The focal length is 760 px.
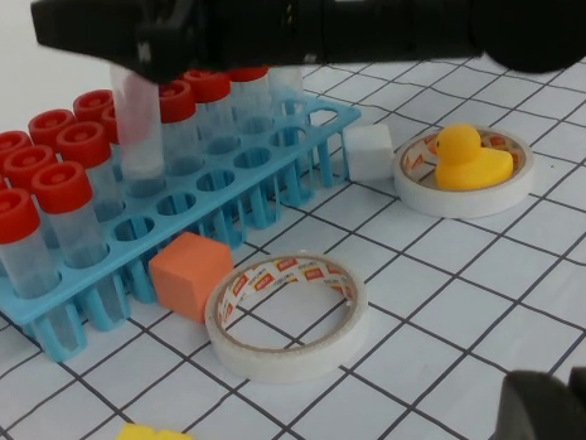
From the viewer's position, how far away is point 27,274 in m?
0.404

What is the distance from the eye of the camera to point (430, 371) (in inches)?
15.62

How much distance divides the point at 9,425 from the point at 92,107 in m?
0.191

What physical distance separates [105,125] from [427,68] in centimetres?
35.2

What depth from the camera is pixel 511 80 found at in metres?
0.660

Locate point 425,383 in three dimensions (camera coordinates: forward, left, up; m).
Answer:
(0.391, -0.067, -0.083)

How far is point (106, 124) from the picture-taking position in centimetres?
44.9

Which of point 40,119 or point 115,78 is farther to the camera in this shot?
point 40,119

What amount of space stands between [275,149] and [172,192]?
0.076 metres

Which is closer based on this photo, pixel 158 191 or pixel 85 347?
pixel 85 347

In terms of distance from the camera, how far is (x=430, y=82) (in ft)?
2.220

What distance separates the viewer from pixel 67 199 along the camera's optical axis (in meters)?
0.397

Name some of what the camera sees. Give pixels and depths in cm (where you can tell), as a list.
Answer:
- clear test tube (139, 110)
- white block (369, 153): 54.6 cm
- red-capped tubes (11, 217): 37.8 cm
- yellow duck (475, 159): 51.1 cm
- blue rack (49, 324): 42.0 cm

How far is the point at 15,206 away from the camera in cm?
38.0

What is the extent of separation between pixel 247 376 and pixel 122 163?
0.153 metres

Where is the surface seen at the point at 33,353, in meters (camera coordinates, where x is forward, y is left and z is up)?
(0.449, 0.153, -0.079)

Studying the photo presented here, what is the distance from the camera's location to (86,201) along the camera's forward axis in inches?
16.01
